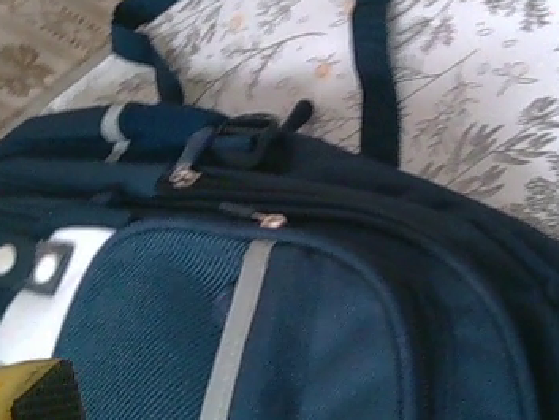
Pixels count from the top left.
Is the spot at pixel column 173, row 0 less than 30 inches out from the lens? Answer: yes
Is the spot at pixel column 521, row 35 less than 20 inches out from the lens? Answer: yes
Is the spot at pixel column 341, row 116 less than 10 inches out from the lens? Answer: no
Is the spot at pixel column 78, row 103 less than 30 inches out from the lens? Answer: yes
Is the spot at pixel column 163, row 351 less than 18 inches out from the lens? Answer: yes
